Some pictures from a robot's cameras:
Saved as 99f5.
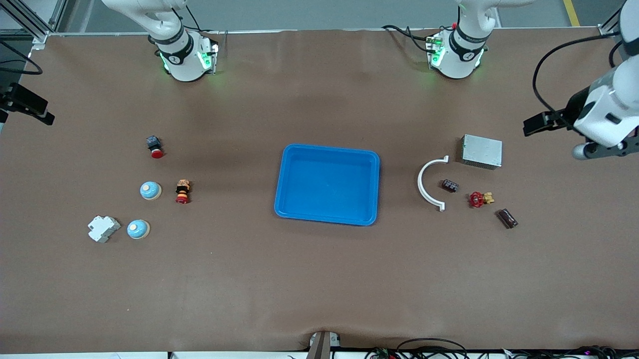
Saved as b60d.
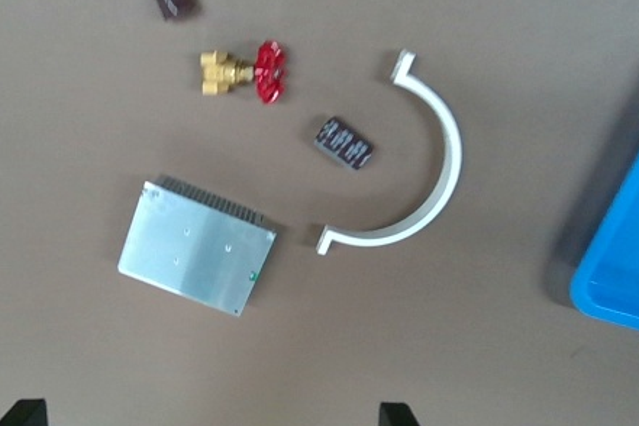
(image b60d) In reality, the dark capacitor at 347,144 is 3.0 centimeters wide.
